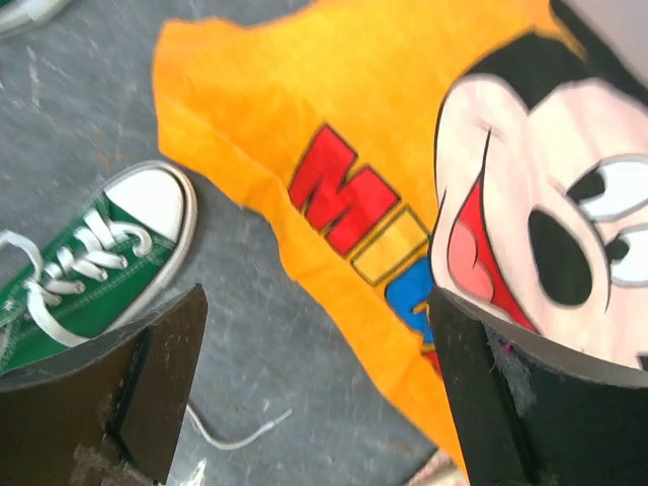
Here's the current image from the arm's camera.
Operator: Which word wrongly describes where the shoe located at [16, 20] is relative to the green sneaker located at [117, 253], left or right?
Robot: Right.
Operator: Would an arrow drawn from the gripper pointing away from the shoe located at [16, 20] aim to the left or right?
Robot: Right.
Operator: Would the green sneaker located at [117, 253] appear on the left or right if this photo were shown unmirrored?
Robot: Left.
